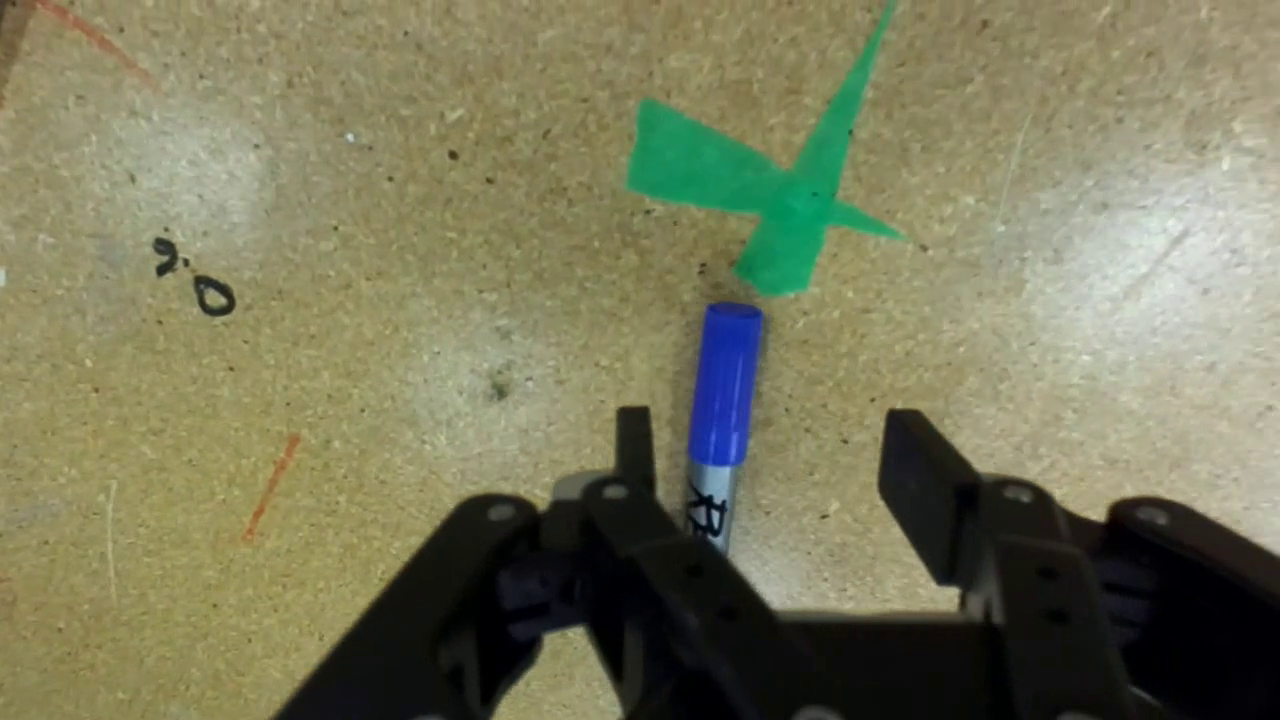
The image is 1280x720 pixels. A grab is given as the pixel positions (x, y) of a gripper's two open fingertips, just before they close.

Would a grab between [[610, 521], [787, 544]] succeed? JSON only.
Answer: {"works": false, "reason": "slips"}

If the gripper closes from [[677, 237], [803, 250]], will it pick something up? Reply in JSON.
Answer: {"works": false, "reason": "misses"}

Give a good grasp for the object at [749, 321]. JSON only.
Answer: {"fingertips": [[655, 410], [785, 428]]}

